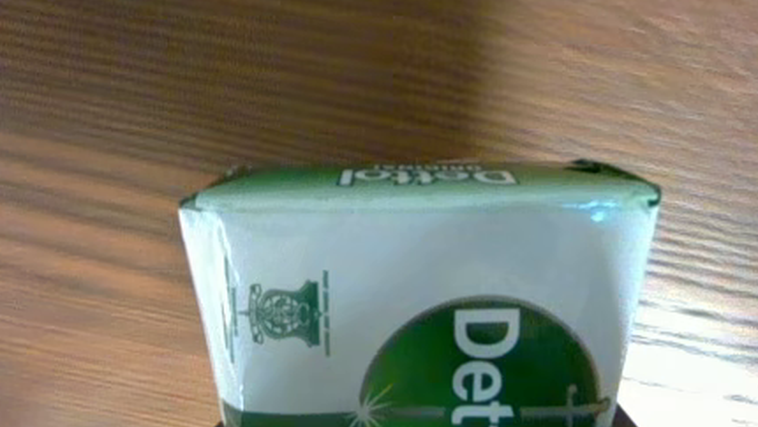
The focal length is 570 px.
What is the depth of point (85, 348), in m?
0.15
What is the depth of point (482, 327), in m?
0.06
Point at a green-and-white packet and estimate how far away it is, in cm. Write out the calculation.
Position in the image: (418, 290)
Edges: (210, 350), (624, 350)
Apparent size = 624 - 210 = 414 px
Actual size: about 4.7 cm
Distance = focal length * actual size / apparent size = 570 * 4.7 / 414 = 6.5 cm
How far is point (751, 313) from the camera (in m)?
0.12
